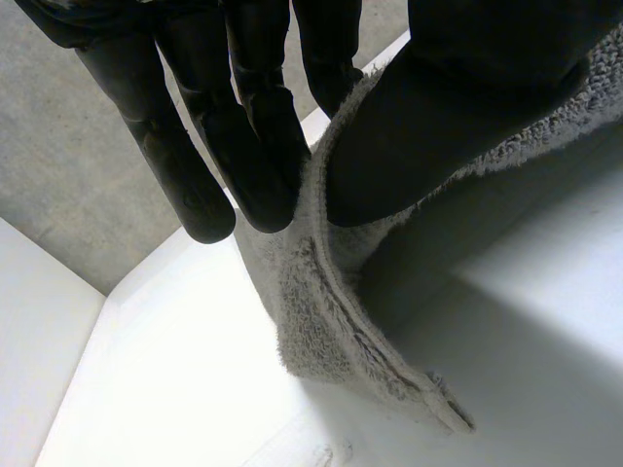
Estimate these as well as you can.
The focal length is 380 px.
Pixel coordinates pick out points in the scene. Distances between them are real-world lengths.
> Any idea how far the point at (108,427) is from the point at (130,173)?
43.2 cm.
> Any idea how far the point at (5,154) is from the point at (381,26)?
63.3 cm.
> Any idea how far the point at (10,361) is from the point at (64,182)?
30.2 cm.
